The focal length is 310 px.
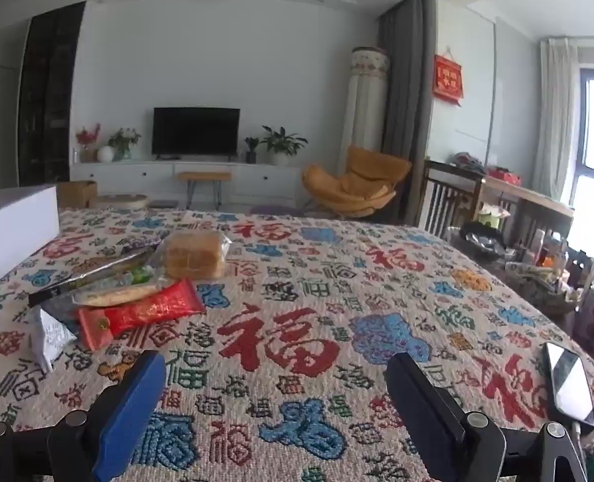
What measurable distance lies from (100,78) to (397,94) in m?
2.927

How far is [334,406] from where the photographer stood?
0.722 ft

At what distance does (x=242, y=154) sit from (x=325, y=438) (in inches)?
118.28

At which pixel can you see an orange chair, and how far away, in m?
(352, 184), 2.443 m

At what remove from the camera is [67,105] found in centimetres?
232.7

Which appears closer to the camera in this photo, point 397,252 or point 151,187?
point 397,252

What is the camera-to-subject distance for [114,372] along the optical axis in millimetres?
210

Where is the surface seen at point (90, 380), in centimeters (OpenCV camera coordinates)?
(-16.9, 11.2, 19.4)

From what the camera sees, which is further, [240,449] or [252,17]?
[252,17]

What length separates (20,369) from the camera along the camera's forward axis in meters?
0.177

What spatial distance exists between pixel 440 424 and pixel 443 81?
9.091 ft

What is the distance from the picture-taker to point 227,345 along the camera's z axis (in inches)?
10.97

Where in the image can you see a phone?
[571,385]

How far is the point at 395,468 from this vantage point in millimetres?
165

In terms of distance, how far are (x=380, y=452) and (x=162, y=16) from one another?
3591 millimetres

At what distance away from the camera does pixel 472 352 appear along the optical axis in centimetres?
30.5

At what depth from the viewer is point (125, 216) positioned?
62.2 centimetres

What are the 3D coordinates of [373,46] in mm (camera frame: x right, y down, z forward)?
(858, -2124, 2816)

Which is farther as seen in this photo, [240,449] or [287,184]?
[287,184]
